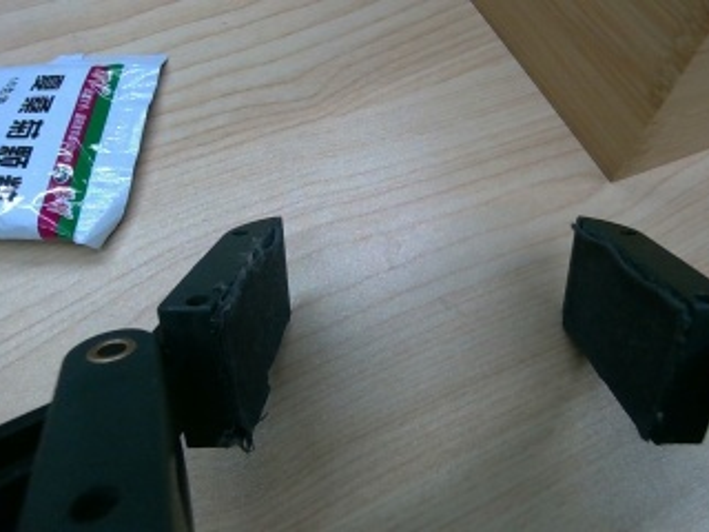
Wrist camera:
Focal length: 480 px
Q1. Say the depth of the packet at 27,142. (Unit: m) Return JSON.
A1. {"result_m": 0.119}

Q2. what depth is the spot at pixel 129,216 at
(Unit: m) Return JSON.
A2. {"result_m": 0.121}

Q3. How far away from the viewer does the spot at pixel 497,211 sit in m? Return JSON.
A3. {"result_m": 0.114}

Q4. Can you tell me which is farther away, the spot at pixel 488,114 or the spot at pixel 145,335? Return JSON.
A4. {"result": "spot at pixel 488,114"}

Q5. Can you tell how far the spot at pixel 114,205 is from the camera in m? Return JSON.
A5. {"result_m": 0.117}

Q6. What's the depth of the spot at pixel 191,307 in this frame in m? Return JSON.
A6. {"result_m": 0.065}

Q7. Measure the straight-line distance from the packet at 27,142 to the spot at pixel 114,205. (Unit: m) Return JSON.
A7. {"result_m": 0.025}

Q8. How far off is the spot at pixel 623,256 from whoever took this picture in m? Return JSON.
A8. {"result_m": 0.074}

